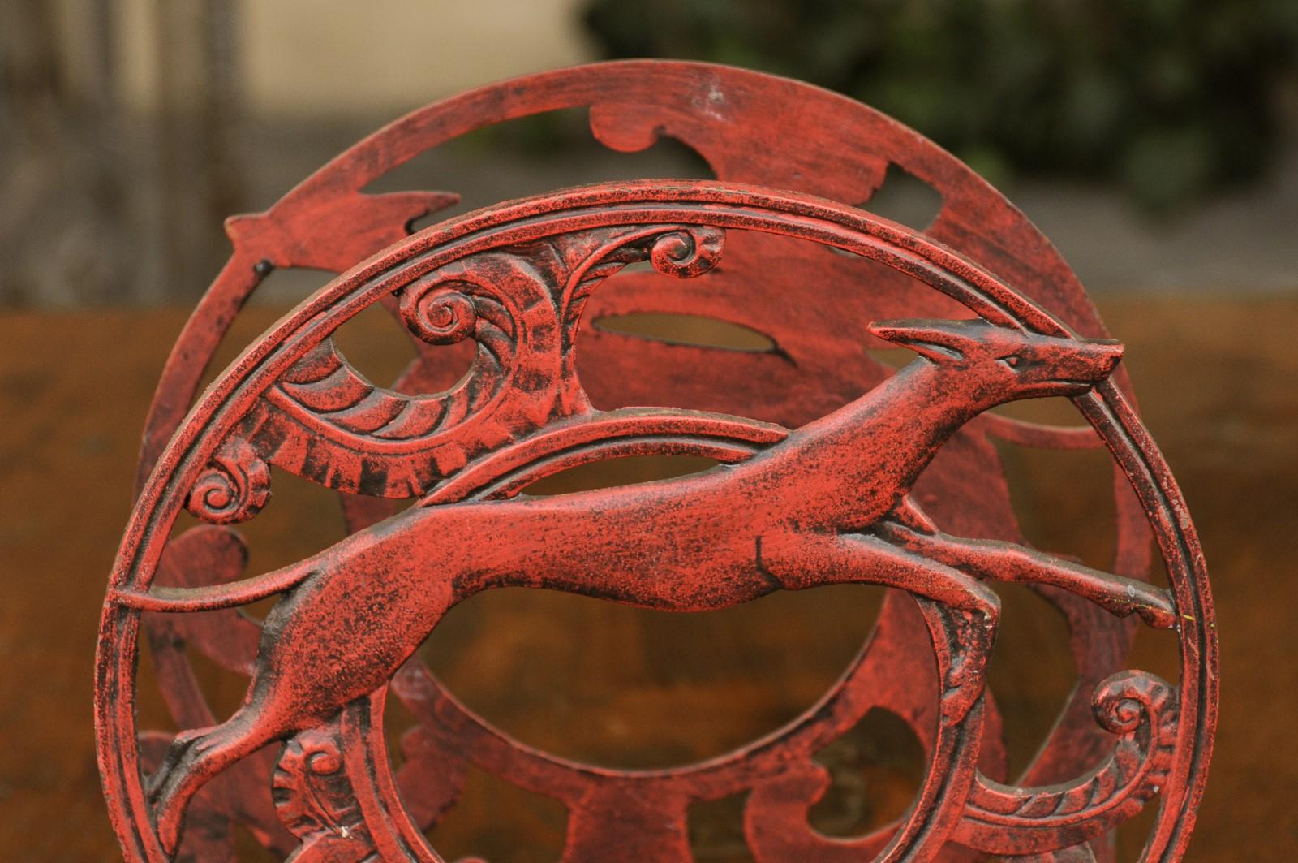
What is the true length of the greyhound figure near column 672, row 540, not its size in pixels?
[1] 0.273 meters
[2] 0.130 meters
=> 2
